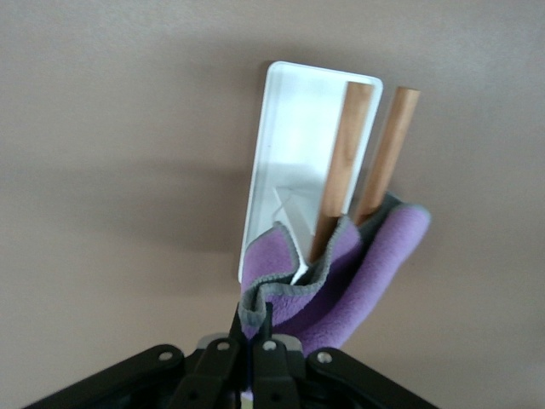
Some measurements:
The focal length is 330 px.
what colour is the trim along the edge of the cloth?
The trim on the cloth is grey.
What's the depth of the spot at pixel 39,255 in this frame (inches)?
13.3 inches.
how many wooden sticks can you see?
There are two wooden sticks.
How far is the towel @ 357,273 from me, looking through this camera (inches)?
8.3 inches.
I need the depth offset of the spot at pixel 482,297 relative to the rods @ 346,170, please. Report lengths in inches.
10.2 inches.
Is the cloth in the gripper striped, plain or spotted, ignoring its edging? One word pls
Plain
